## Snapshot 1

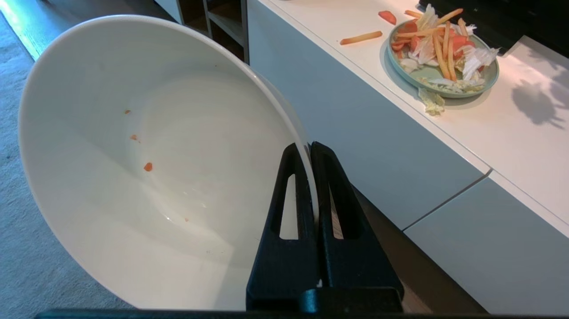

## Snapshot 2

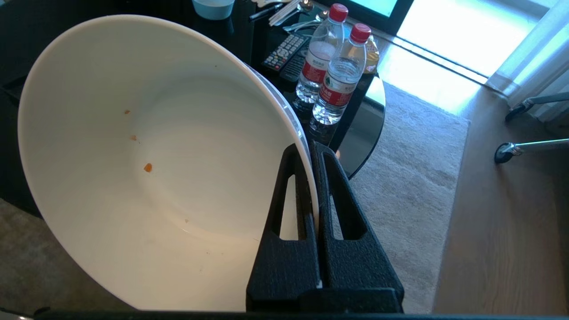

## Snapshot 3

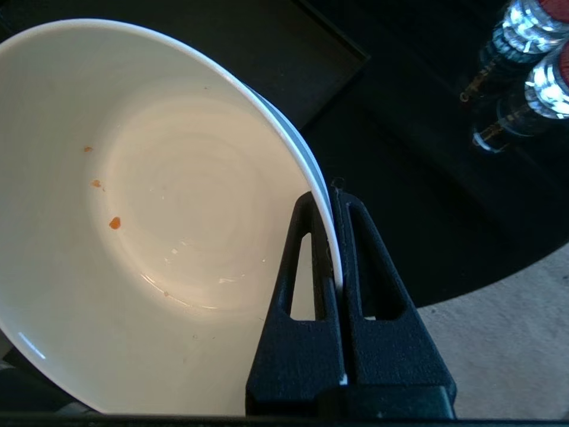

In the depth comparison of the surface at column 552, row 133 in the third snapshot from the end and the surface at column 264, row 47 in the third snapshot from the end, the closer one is the surface at column 552, row 133 in the third snapshot from the end.
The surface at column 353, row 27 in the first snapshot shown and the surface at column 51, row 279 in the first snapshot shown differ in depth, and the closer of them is the surface at column 353, row 27 in the first snapshot shown.
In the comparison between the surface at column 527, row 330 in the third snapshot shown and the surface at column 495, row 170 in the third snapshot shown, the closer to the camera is the surface at column 495, row 170 in the third snapshot shown.
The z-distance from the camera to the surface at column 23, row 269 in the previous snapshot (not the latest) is 749 millimeters.
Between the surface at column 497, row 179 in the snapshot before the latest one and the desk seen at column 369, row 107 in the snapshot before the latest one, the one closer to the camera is the desk seen at column 369, row 107 in the snapshot before the latest one.
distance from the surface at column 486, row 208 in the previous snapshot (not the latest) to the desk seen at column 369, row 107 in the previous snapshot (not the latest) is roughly 821 millimeters
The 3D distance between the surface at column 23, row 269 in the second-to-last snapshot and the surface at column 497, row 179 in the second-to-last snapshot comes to 1714 millimeters.
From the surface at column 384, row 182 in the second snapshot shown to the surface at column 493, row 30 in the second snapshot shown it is 1672 millimeters.
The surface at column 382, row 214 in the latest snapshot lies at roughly 389 millimeters from the camera.
